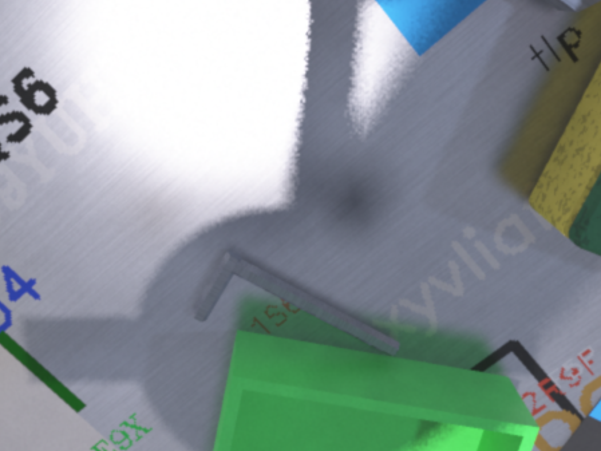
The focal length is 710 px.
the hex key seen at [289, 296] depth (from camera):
218 millimetres.
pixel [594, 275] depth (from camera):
225 millimetres.
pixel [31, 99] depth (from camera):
201 millimetres.
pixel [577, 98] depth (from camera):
207 millimetres.
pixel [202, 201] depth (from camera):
213 millimetres.
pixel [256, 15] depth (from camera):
197 millimetres.
